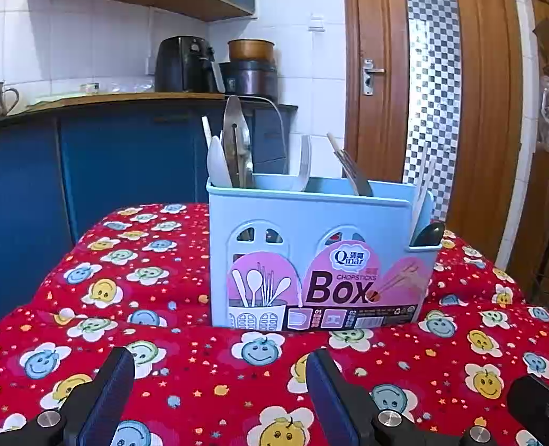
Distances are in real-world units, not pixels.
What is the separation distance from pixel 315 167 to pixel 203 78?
2.418 feet

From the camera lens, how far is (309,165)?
25.5cm

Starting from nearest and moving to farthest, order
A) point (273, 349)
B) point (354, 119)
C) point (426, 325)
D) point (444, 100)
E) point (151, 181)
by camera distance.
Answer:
point (273, 349)
point (426, 325)
point (151, 181)
point (444, 100)
point (354, 119)

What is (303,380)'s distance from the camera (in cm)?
19.6

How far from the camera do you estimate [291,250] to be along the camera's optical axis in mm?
227

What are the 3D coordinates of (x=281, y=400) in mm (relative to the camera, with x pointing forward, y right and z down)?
(179, 7, 107)

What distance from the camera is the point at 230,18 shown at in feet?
5.268

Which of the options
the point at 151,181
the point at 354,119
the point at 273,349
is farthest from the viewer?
the point at 354,119

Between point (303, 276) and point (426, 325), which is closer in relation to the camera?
point (303, 276)

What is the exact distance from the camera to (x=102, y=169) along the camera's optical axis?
0.708 metres

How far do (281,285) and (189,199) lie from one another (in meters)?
0.869

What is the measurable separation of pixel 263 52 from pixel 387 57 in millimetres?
587

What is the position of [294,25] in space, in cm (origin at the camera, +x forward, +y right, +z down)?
(149.2, 14.3, -103.7)

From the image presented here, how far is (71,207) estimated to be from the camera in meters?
0.641

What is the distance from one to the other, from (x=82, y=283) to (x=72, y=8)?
126.6 centimetres

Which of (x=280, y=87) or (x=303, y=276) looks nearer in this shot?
(x=303, y=276)

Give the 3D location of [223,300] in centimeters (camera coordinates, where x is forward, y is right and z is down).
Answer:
(23.9, -3.8, 5.8)

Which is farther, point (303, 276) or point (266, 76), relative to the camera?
point (266, 76)

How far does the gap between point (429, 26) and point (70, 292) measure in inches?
66.76

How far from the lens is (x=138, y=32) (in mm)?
1240

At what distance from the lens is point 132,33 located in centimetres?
121.2

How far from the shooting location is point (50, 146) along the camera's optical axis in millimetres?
562

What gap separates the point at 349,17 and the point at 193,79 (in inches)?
33.36
